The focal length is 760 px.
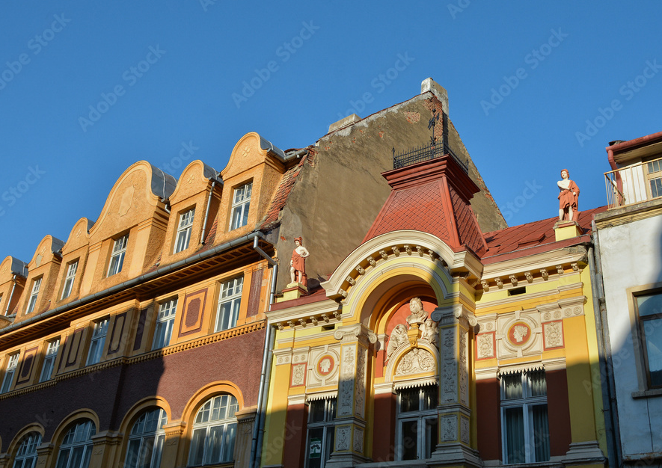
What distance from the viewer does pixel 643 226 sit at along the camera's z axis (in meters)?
14.9

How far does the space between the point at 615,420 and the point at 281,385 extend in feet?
26.9

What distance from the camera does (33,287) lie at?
102 ft

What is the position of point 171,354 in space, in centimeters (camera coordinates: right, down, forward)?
(-463, 351, 2198)

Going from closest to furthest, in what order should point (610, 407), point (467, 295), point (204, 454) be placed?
point (610, 407) < point (467, 295) < point (204, 454)

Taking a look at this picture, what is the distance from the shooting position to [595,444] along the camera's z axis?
13.9 metres

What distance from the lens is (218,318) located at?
21576 millimetres

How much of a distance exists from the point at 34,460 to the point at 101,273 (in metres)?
6.53

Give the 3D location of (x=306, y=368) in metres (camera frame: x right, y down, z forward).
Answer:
(-0.62, 3.36, 18.89)

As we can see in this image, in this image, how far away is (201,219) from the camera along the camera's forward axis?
2412 centimetres

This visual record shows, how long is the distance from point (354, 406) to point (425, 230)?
14.9 feet

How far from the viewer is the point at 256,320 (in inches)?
795

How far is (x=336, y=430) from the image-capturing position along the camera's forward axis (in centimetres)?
1694

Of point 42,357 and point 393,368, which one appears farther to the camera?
point 42,357

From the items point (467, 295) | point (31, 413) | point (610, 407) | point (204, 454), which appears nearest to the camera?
point (610, 407)

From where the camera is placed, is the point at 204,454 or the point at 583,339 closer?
the point at 583,339

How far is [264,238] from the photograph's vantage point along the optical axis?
20740 mm

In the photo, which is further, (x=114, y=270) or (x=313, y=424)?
(x=114, y=270)

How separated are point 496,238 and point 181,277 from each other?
9.34 m

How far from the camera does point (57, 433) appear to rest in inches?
951

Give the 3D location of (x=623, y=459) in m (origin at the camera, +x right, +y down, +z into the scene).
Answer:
(5.09, 3.93, 13.33)

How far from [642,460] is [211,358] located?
11.6m

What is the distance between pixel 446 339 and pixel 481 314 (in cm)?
114
